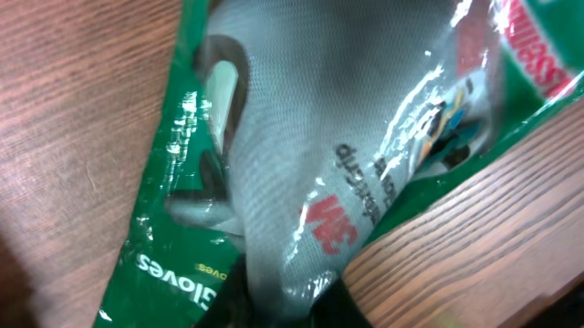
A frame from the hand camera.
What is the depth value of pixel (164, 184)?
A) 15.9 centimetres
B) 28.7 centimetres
A) 15.9 centimetres
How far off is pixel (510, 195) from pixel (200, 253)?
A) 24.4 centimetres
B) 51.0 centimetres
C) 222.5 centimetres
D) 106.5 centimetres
A) 24.4 centimetres
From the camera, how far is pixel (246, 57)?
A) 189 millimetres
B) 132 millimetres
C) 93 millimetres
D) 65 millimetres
D) 65 millimetres
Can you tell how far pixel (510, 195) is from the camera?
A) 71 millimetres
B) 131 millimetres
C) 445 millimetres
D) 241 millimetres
D) 241 millimetres
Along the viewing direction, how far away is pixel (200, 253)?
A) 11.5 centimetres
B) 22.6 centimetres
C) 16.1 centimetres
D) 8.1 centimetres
C) 16.1 centimetres
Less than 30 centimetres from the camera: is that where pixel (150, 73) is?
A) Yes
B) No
A) Yes
